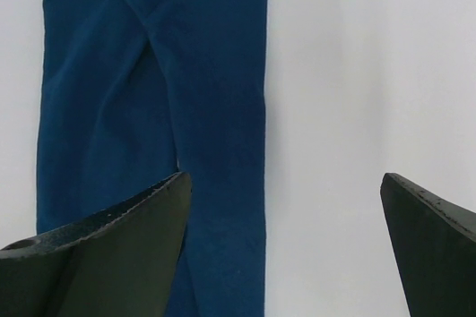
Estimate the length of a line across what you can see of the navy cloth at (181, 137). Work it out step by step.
Physical size ≈ 18.2 cm
Opposite edges: (40, 136), (264, 138)
Size in the image = √((264 − 40)² + (138 − 136)²) = 224 px
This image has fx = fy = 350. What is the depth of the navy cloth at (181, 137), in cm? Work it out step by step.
Depth = focal length × physical size / size in the image = 350 × 18.2 / 224 = 28.4 cm
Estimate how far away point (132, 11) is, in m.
0.278
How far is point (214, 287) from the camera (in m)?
0.296
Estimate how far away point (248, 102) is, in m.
0.290
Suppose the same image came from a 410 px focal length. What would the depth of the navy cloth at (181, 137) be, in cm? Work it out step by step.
Depth = focal length × physical size / size in the image = 410 × 18.2 / 224 = 33.3 cm
